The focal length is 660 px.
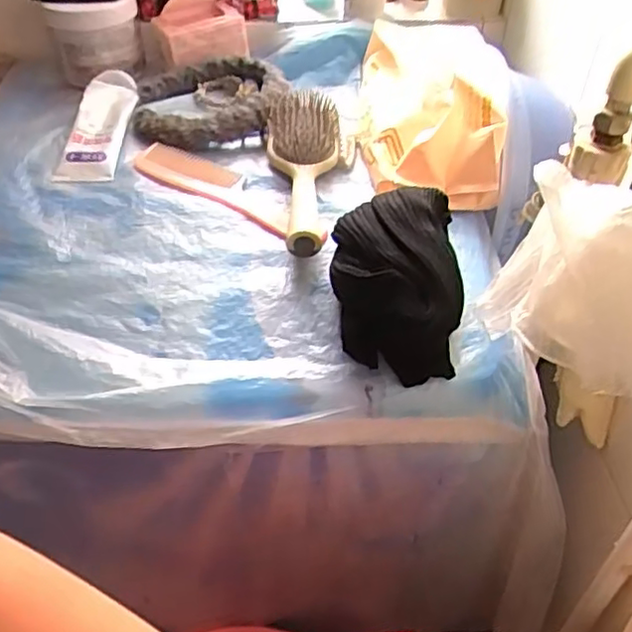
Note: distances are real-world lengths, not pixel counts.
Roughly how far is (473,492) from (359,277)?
22.8cm

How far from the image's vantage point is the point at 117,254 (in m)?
0.57

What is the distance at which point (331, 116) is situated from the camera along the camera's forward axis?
2.136 ft

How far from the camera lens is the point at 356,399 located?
0.51m

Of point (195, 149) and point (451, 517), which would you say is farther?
point (195, 149)

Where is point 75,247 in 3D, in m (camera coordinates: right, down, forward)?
(-0.209, -0.059, 0.573)

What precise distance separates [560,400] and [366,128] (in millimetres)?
321

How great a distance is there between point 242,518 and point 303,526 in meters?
0.06

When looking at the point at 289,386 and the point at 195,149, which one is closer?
the point at 289,386

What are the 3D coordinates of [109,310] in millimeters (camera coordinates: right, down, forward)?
(-168, -4, 538)

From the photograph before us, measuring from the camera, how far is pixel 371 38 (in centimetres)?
74.9

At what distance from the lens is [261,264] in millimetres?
564

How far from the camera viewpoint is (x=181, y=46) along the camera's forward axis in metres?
0.74

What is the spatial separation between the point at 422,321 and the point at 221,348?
0.16m

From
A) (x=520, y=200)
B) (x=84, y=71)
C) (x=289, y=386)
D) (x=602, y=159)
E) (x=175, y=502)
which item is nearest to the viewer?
(x=602, y=159)

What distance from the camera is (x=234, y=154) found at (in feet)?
2.17

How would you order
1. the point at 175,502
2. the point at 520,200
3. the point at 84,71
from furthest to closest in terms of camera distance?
the point at 84,71 > the point at 520,200 > the point at 175,502

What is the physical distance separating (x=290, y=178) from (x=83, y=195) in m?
0.19

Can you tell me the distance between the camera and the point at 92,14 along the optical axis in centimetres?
70.4

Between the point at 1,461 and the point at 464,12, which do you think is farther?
the point at 464,12

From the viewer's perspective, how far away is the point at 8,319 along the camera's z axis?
522mm

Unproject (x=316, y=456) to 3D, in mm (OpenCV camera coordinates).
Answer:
(0, 110, 520)

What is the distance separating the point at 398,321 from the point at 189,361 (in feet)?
0.54
